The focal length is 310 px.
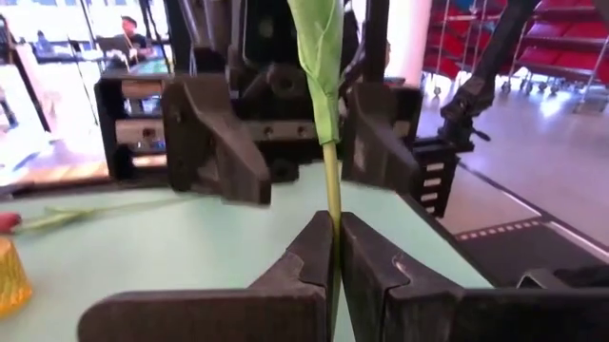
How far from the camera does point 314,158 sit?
0.197m

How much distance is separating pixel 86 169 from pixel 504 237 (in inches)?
80.96

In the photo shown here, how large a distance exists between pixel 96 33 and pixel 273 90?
3.958 metres

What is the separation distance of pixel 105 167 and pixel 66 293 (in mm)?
366

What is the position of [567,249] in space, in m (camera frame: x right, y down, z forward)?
(1.472, 0.428, 1.725)

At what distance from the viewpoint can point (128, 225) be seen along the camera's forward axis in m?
0.497

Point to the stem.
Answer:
[332,205]

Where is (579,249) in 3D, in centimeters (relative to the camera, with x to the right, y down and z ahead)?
(153.6, 42.8, 172.5)

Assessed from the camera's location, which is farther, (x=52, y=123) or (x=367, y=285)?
(x=52, y=123)

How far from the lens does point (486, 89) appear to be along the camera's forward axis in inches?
26.97

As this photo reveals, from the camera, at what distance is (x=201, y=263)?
42.0 centimetres

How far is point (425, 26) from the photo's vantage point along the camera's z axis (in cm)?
410.7

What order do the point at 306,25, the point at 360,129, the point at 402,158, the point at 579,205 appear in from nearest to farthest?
the point at 306,25
the point at 402,158
the point at 360,129
the point at 579,205

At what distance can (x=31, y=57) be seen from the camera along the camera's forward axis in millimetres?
3036

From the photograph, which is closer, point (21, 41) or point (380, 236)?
point (380, 236)

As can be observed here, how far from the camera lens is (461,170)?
2637 millimetres

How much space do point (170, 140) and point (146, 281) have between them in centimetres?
32.0

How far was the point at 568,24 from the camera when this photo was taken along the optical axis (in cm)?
404.5
